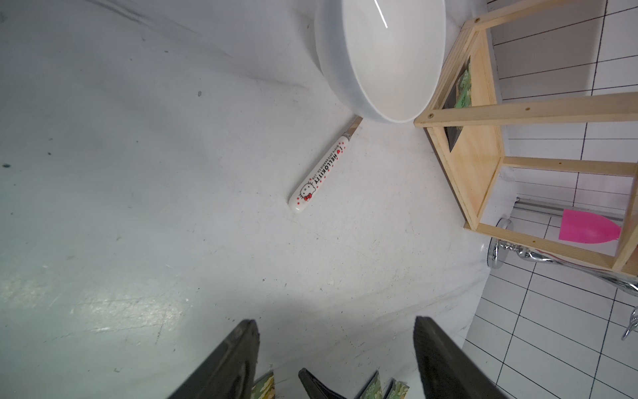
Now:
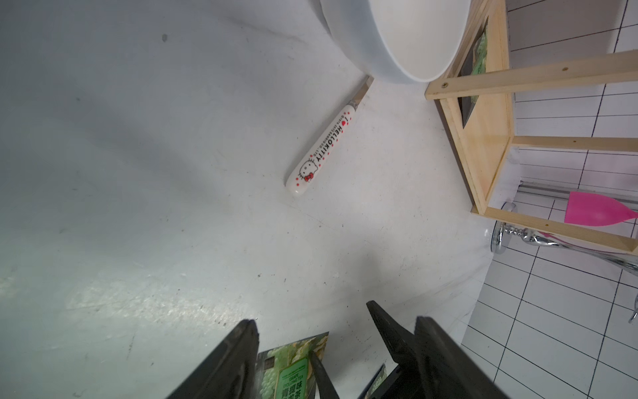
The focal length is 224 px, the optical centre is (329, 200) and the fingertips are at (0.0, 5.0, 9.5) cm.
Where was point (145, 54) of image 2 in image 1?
[184, 106]
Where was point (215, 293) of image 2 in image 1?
[227, 293]
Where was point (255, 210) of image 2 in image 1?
[262, 224]
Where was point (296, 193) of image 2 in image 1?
[297, 210]
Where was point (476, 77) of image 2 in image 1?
[457, 111]
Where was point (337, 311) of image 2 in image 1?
[332, 316]
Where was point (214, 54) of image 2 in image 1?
[235, 102]
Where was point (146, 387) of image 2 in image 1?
[168, 369]
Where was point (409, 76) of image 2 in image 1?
[387, 120]
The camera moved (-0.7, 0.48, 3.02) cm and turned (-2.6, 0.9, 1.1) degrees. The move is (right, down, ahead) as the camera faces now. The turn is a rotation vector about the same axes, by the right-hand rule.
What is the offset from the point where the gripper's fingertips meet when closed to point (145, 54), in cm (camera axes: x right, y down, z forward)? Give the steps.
Match in image 1: (184, 106)
Lens distortion: small
Corrected for the turn = (184, 106) rotated by (2.6, -0.9, -1.1) degrees = (174, 96)
Parallax in y = 96 - 54 = 42 px
Pixels from centre = 96 - 200 = -104 px
Depth = (focal length * move down - pixels from centre * move ahead) / parallax = (224 * 0.48 - (-104) * 3.02) / 42 = (107.52 - (-314.08)) / 42 = 421.6 / 42 = 10.0 cm
Right of the camera ~ -8.3 cm
Down from the camera ~ -6.1 cm
Offset = (right, down, depth) - fingertips = (-8.3, -6.1, 10.0) - (0.0, 5.0, 9.5) = (-8.3, -11.1, 0.5) cm
Is that point where the fingertips would close? no
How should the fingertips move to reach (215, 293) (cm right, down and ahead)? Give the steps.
Match in image 1: (227, 293)
Lens distortion: small
Corrected for the turn = (227, 293) rotated by (2.6, -0.9, -1.1) degrees = (226, 284)
Parallax in x = 226 - 215 = 11 px
Pixels from centre = 226 - 329 = -103 px
Depth = (focal length * move right - pixels from centre * move ahead) / parallax = (224 * (-0.7) - (-103) * 3.02) / 11 = (-156.8 - (-311.06)) / 11 = 154.26 / 11 = 14.0 cm
Right of the camera ~ -7.1 cm
Down from the camera ~ 5.5 cm
Offset = (right, down, depth) - fingertips = (-7.1, 5.5, 14.0) - (0.0, 5.0, 9.5) = (-7.1, 0.5, 4.5) cm
Is that point where the fingertips would close? no
